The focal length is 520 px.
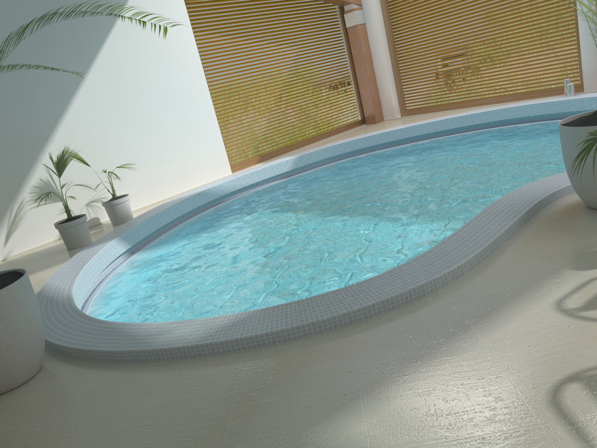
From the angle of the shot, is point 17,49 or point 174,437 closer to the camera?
point 174,437

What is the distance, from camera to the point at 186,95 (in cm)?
889

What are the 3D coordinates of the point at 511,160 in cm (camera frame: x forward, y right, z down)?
(676, 279, -83)

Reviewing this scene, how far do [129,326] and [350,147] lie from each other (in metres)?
6.92

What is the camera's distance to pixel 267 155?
1038 cm

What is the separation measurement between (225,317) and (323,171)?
618 cm

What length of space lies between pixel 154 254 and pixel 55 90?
3.00m

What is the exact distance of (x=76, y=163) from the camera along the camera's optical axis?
7710 millimetres

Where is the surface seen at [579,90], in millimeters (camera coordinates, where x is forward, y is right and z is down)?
(9115, 4959, -2359)

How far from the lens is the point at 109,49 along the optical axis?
26.2 feet

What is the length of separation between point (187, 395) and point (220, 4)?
882 cm

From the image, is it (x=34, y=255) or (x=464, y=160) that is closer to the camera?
(x=34, y=255)

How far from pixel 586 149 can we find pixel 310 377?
1.99 metres

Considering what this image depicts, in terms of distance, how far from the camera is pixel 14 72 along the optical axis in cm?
710

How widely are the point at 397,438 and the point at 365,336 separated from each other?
0.83 meters

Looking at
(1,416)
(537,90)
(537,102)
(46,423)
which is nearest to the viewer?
(46,423)

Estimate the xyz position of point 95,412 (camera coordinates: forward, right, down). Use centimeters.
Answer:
(274, -108, 100)

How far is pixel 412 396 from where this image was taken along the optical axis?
224cm

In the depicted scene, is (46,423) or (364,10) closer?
(46,423)

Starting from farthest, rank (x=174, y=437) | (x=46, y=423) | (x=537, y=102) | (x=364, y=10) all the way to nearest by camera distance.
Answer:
(x=364, y=10), (x=537, y=102), (x=46, y=423), (x=174, y=437)

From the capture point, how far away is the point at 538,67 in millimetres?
9690

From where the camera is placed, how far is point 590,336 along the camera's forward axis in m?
2.34

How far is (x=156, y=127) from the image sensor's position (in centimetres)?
855
